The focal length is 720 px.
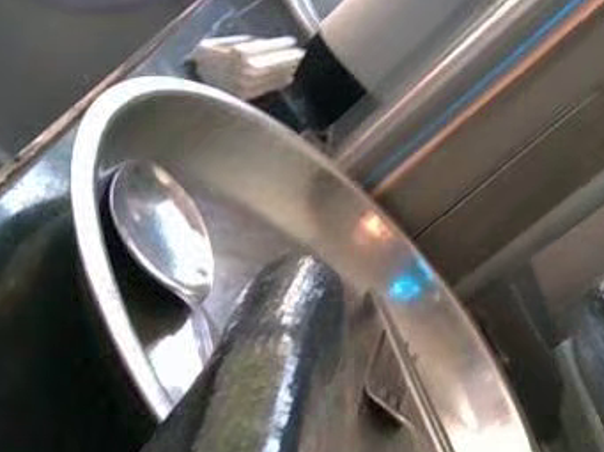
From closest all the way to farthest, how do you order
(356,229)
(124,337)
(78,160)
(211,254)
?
1. (124,337)
2. (78,160)
3. (211,254)
4. (356,229)

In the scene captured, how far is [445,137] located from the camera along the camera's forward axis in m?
0.33

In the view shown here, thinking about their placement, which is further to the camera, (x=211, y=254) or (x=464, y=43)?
(x=464, y=43)

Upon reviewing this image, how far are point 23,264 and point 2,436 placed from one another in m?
0.04

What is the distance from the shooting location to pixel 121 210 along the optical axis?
0.612ft

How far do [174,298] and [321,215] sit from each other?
112 millimetres

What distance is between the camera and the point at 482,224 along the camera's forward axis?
344 millimetres

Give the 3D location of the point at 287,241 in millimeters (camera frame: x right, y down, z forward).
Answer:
(-5, 6, 272)

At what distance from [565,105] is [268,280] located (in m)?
0.27

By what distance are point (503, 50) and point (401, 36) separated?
0.11 metres

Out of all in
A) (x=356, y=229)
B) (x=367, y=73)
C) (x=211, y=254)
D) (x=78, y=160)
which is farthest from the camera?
(x=367, y=73)

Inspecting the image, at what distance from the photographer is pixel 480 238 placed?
13.65 inches

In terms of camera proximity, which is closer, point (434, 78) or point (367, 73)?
point (434, 78)

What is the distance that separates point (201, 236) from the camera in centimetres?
21.1

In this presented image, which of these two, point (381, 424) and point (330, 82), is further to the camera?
point (330, 82)

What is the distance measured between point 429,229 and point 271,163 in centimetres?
11.0

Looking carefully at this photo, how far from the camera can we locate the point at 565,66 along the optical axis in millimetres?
311

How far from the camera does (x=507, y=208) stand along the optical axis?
1.115 feet

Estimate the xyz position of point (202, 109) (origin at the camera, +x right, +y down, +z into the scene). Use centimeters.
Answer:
(-3.2, -3.8, 23.7)

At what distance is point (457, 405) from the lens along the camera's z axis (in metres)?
0.28

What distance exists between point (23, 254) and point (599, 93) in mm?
259

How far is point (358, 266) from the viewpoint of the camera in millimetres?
296

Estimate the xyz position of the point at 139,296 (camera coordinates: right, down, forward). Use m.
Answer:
(-0.041, 0.018, 0.181)
